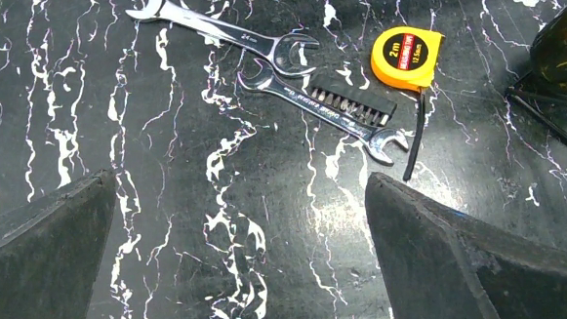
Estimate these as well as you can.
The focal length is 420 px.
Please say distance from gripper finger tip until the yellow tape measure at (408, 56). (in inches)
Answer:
Looks like 11.3 inches.
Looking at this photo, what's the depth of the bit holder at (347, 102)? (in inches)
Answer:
I'd say 15.3 inches.
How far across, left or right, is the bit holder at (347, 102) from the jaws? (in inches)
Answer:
My estimate is 3.8 inches to the right.
